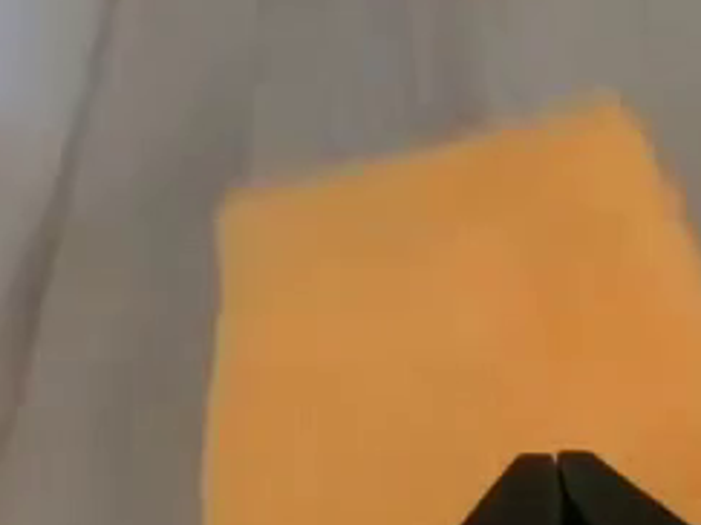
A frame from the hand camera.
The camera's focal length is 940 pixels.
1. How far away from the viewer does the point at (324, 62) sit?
The point at (324, 62) sits about 283 millimetres away.
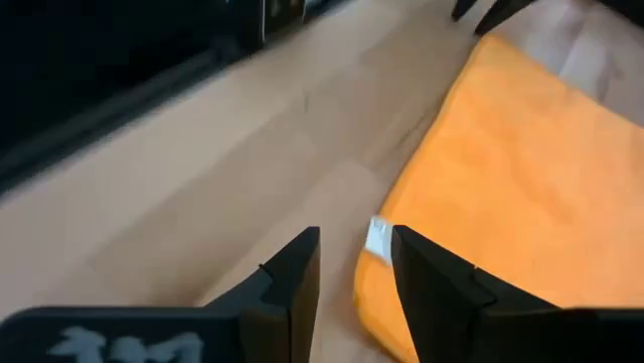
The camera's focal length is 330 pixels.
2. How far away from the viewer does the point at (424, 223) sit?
The point at (424, 223) sits about 189 millimetres away.
